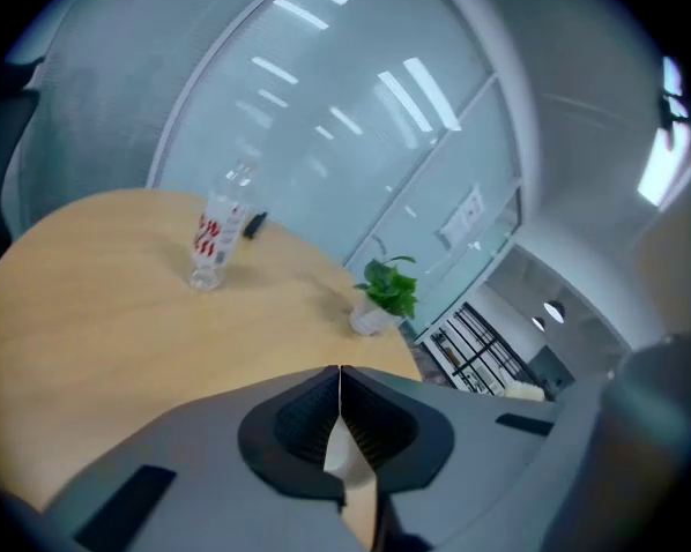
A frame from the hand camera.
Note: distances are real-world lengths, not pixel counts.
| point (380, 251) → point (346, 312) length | 759 mm |
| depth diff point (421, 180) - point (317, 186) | 174 mm |
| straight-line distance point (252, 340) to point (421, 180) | 1149 mm |
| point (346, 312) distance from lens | 490 mm |
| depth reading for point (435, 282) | 1702 mm |
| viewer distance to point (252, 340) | 245 mm |
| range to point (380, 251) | 1158 mm |
